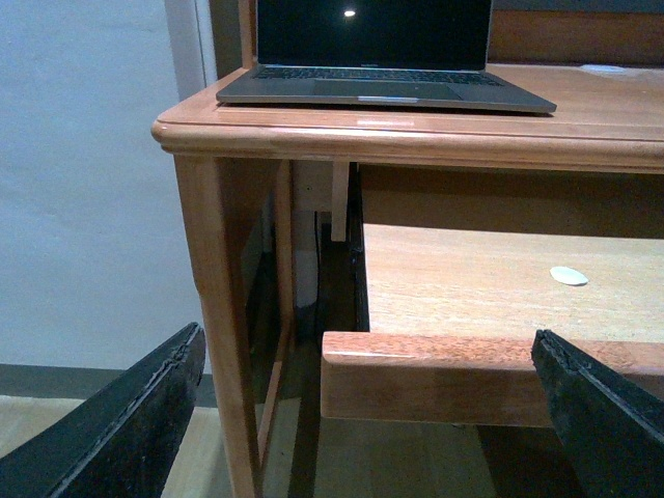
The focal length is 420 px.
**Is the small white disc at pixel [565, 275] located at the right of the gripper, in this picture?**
yes

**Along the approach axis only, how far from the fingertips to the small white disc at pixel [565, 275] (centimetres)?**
The small white disc at pixel [565, 275] is 16.7 cm ahead.

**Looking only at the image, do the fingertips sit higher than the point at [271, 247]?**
No.

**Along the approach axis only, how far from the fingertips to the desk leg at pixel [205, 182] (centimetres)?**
The desk leg at pixel [205, 182] is 24.5 cm ahead.

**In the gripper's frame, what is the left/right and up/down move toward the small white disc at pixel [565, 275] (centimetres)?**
The sideways and vertical offset from the gripper's axis to the small white disc at pixel [565, 275] is 15.7 cm to the right and 8.9 cm down.

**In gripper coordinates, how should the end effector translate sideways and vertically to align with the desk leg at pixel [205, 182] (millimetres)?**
The sideways and vertical offset from the gripper's axis to the desk leg at pixel [205, 182] is 111 mm to the left and 48 mm down.

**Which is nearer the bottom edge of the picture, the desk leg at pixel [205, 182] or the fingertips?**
The fingertips are nearer the bottom of the picture than the desk leg at pixel [205, 182].

